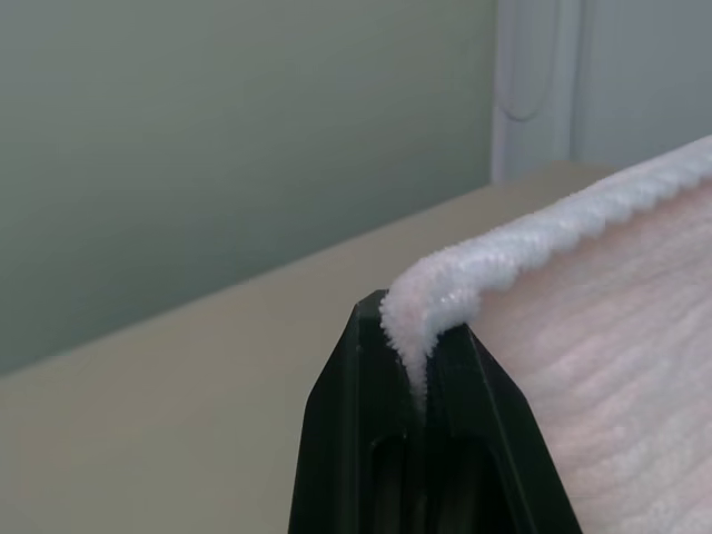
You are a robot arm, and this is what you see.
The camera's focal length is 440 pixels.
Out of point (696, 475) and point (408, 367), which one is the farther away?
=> Point (696, 475).
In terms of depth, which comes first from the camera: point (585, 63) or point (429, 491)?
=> Point (429, 491).
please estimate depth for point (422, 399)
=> ~66 mm.
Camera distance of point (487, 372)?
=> ~66 mm.
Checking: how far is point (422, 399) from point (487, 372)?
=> ~11 mm.
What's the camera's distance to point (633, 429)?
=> ~108 mm.
